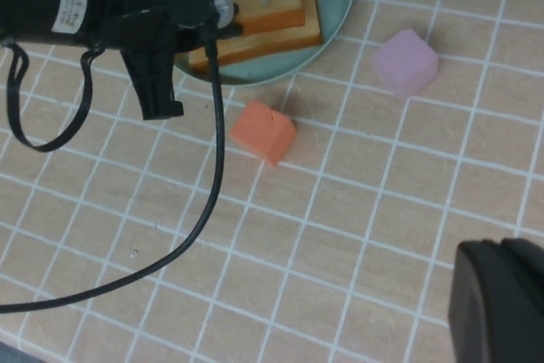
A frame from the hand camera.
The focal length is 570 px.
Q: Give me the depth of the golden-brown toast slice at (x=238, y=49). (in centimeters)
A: 48.0
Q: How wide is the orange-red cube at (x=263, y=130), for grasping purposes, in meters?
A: 0.045
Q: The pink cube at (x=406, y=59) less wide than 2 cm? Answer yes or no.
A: no
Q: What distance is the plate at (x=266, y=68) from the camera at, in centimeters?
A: 48.7
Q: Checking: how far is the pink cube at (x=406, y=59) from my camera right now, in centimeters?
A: 42.4
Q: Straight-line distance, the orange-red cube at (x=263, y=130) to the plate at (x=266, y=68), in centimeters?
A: 7.6
